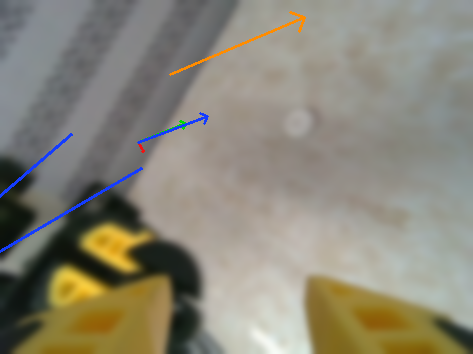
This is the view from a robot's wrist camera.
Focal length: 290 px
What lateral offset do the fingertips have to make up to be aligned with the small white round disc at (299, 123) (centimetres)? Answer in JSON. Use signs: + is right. {"right_cm": 10.0}
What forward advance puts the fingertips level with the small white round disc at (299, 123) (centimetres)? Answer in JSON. {"estimate_cm": 38.0}
